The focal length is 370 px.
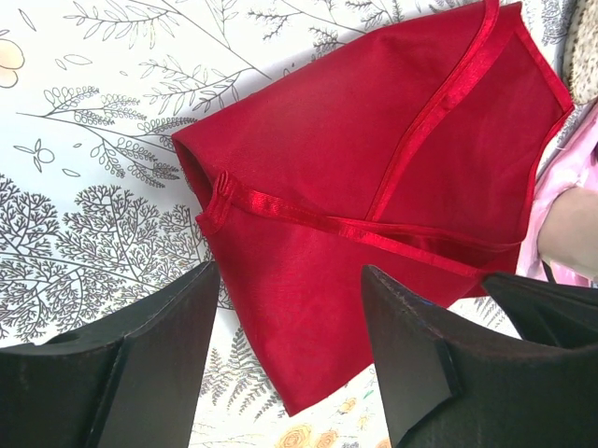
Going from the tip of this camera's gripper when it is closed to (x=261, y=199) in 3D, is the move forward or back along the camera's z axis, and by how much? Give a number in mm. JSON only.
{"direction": "forward", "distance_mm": 32}

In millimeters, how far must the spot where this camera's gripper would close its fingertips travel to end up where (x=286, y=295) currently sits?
73

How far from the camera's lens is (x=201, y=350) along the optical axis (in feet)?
0.41

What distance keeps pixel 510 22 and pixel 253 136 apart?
179 mm

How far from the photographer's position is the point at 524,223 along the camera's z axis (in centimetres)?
33.5

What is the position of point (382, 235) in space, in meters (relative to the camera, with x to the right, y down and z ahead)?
(0.063, 0.006, 0.254)

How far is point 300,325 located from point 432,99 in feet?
0.54

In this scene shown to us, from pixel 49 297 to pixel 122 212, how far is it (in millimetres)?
50

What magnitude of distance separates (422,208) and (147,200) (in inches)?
7.61

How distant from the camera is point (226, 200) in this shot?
0.17 metres

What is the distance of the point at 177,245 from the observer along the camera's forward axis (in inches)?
7.33

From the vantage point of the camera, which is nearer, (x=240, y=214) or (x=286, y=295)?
(x=240, y=214)

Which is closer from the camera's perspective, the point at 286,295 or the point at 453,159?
the point at 286,295

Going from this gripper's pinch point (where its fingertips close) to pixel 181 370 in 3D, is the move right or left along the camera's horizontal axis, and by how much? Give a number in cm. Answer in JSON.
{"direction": "left", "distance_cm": 3.0}

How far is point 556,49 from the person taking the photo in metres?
0.29

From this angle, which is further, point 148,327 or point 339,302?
point 339,302

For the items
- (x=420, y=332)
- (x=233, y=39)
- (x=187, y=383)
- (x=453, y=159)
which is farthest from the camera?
(x=453, y=159)

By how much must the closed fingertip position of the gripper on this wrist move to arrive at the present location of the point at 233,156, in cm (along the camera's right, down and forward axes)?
(-2.5, -5.0, 1.8)

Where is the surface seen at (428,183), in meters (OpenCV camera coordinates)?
(0.099, -0.032, 0.265)

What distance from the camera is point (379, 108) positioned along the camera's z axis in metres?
0.21

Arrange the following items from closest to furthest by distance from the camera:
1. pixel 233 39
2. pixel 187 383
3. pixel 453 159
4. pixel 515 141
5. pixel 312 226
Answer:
pixel 187 383 < pixel 233 39 < pixel 312 226 < pixel 453 159 < pixel 515 141

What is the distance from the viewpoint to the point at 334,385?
0.870 feet

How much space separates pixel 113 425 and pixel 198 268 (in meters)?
0.07

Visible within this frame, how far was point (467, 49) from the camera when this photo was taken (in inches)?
8.31

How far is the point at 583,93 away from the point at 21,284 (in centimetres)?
43.4

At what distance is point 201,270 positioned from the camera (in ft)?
0.43

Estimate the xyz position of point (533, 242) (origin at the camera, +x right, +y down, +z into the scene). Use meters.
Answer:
(0.248, 0.015, 0.371)
